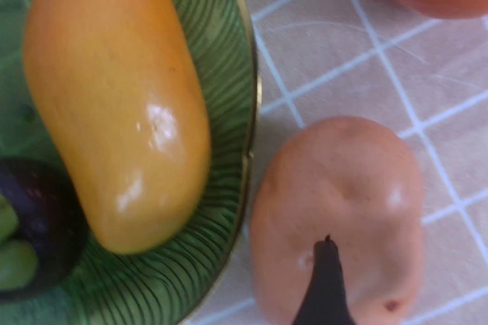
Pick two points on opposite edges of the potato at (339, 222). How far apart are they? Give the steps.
Real size: about 6.3 cm
Edge pixels: (249, 222), (420, 222)
Size in pixels = 420 - 249 = 171 px
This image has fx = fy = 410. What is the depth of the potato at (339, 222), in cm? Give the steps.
Distance from the camera = focal length * real size / size in pixels = 410 * 6.3 / 171 = 15.1 cm
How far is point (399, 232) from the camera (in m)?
0.147
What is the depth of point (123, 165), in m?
0.155
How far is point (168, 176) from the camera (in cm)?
16.1
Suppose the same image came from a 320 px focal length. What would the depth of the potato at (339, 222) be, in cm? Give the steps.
Distance from the camera = focal length * real size / size in pixels = 320 * 6.3 / 171 = 11.8 cm
